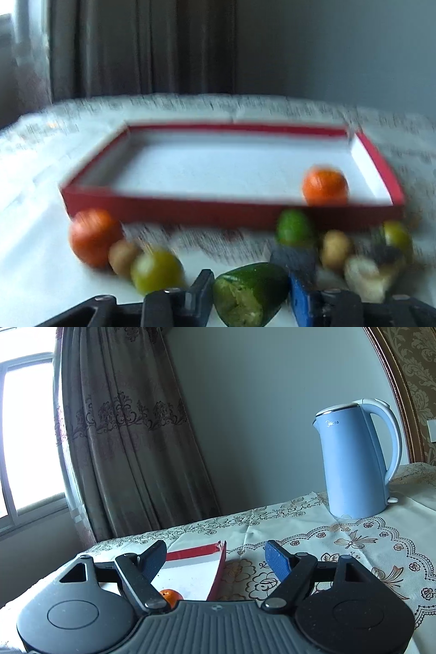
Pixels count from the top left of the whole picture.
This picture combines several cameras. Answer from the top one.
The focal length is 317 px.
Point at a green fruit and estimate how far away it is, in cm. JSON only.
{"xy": [295, 227], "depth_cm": 22.6}
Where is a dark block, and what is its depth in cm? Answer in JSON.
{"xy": [295, 260], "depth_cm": 19.3}
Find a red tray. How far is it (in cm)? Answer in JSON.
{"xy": [218, 209], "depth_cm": 25.3}
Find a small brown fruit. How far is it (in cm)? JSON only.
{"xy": [123, 257], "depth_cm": 20.5}
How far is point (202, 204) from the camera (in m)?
0.250
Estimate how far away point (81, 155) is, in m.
0.391
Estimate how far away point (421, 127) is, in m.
0.571
